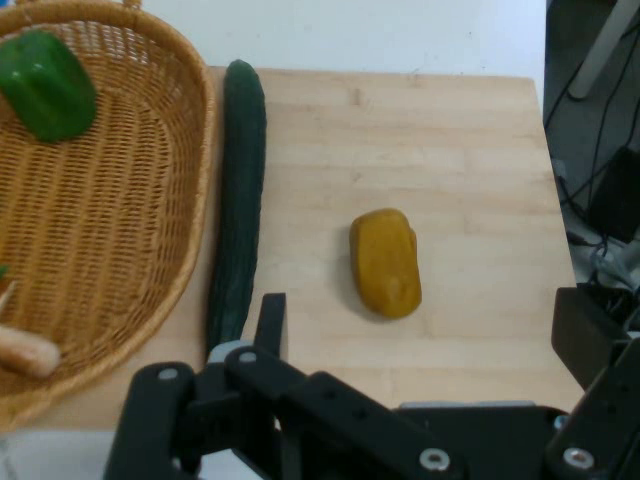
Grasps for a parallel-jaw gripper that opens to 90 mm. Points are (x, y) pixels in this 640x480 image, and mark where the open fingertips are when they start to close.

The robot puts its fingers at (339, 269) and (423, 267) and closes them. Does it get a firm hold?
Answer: Yes

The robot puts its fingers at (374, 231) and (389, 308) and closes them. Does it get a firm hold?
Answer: No

